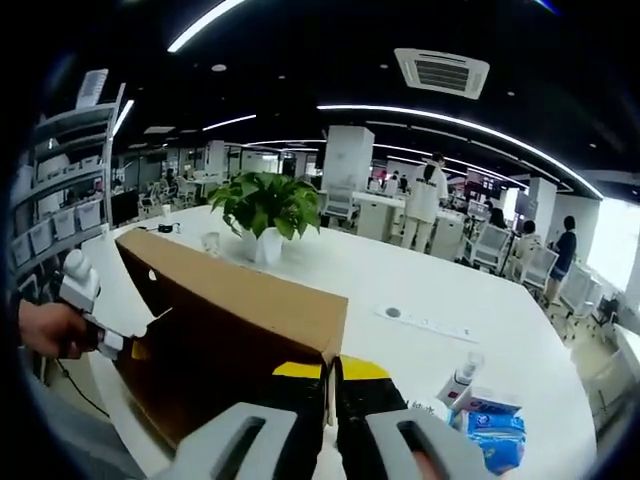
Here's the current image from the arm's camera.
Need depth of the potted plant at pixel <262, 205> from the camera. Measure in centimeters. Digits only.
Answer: 58.0
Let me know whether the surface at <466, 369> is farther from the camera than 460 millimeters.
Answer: No
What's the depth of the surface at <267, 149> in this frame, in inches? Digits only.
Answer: 209.4
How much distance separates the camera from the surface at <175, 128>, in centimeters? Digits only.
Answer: 379.3
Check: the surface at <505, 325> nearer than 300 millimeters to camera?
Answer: No
